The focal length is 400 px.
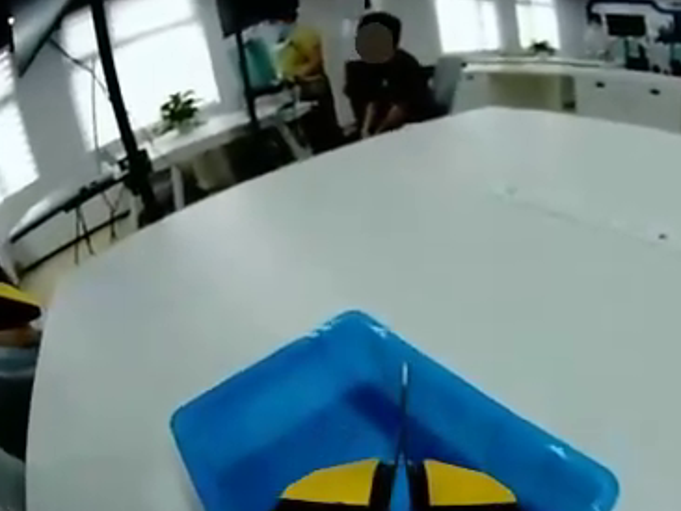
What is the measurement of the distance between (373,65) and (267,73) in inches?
22.59

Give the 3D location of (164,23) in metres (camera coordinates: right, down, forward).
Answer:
(-1.978, -2.480, 3.401)

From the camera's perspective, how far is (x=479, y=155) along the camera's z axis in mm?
624

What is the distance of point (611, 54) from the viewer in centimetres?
378.9

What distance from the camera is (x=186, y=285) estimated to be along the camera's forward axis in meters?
0.42

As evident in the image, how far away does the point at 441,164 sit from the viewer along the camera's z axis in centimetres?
61.0

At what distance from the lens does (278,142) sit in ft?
7.77

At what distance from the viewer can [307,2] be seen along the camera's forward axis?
395.8 centimetres

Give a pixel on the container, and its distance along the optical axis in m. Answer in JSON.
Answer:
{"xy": [272, 435], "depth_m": 0.209}

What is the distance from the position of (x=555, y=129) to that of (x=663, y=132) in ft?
0.87

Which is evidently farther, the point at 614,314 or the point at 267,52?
the point at 267,52

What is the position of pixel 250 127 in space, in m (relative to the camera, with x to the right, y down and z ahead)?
(-0.446, -0.614, 1.796)

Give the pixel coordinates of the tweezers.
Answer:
(402, 394)

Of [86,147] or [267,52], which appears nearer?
[267,52]

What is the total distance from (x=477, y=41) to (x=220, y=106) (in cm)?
354.8

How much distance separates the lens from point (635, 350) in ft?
0.65

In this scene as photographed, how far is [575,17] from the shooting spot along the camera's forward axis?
16.587 ft

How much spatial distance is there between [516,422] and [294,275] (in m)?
0.28
